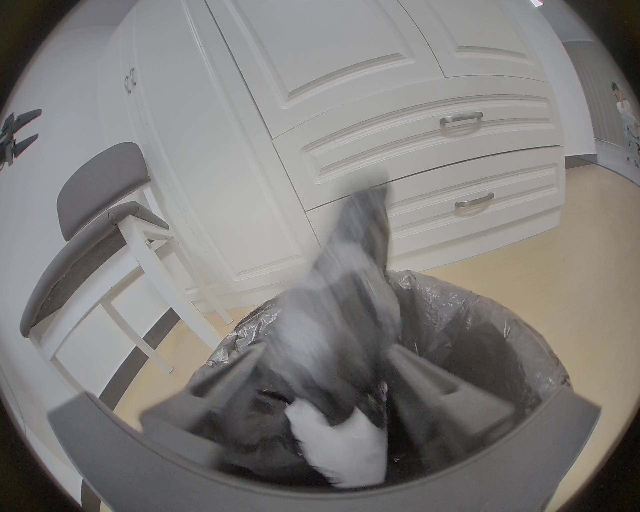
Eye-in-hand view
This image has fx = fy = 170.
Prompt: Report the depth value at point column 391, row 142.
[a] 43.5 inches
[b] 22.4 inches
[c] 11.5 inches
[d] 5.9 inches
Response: [c] 11.5 inches

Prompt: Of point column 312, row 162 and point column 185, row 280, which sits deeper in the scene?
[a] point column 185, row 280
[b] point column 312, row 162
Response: [a] point column 185, row 280

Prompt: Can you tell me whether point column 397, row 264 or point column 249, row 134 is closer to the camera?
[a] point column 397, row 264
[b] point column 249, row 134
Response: [b] point column 249, row 134

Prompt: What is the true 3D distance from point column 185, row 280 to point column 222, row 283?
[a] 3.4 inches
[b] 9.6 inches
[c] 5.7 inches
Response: [b] 9.6 inches

